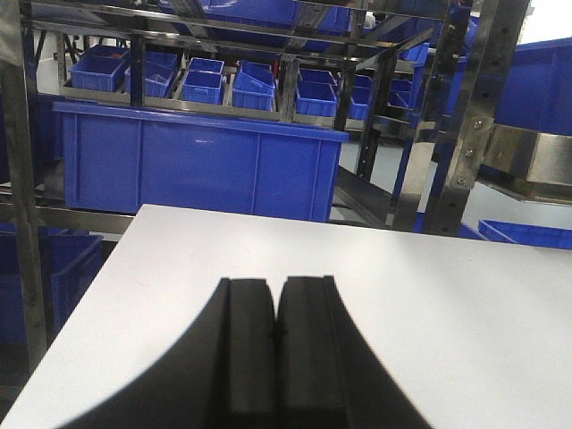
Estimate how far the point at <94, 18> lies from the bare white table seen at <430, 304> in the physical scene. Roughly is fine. 100 cm
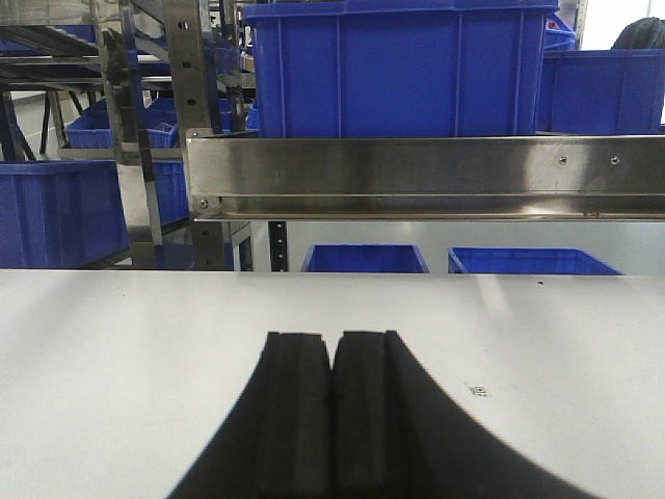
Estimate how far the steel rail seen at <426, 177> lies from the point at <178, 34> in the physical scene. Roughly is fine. 38 cm
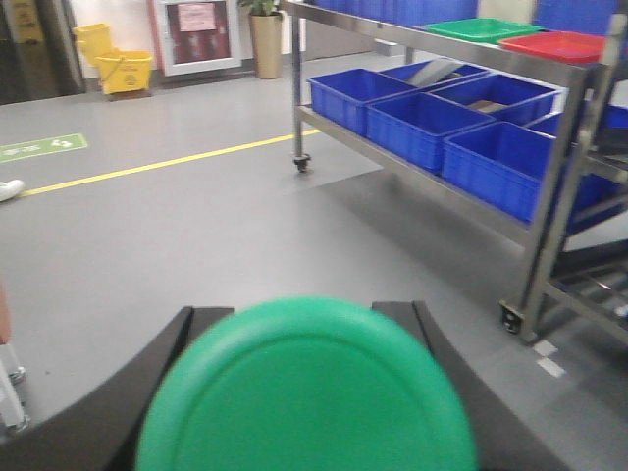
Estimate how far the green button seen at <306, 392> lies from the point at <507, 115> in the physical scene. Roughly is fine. 207 cm
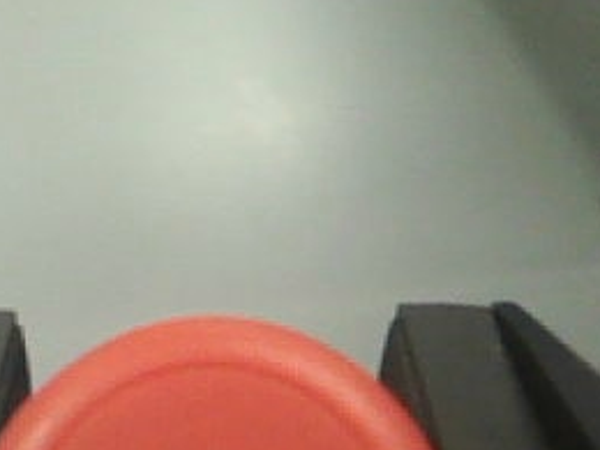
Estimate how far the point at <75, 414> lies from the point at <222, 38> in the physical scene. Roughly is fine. 170 cm
